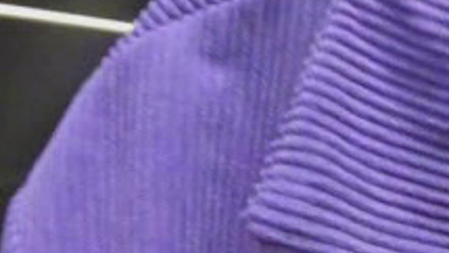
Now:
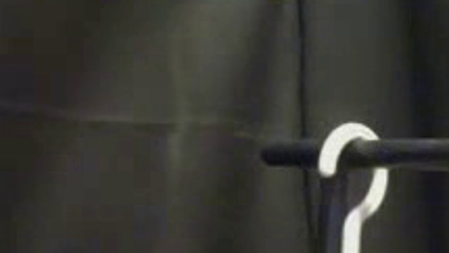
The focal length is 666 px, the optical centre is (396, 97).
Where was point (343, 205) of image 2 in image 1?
out of view
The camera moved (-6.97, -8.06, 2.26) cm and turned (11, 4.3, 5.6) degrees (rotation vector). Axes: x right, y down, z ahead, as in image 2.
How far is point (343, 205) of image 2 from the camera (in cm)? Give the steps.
Match in image 1: out of view, so can't triangulate
Depth by eye ≈ 18.6 cm
